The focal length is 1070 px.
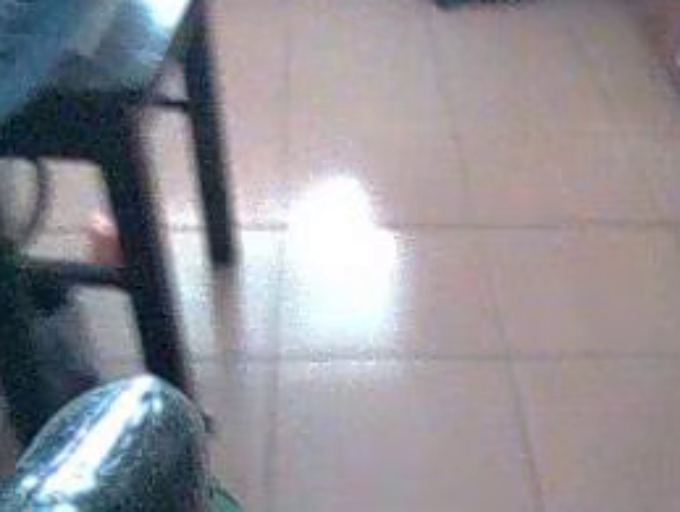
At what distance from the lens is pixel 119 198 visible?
0.91 metres

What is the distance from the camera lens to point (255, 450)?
107.7 centimetres

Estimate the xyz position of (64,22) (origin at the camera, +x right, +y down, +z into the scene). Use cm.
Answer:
(-12.6, -10.6, 51.0)

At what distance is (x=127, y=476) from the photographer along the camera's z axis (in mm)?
79

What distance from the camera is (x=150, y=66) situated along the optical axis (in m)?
0.89

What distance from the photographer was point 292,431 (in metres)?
1.10

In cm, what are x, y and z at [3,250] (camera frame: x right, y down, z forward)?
(-22.3, -0.2, 72.3)

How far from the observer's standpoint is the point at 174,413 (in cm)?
9.5

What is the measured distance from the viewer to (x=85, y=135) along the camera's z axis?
0.88 metres

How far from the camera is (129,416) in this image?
8.8cm

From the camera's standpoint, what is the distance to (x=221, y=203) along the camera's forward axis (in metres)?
1.31
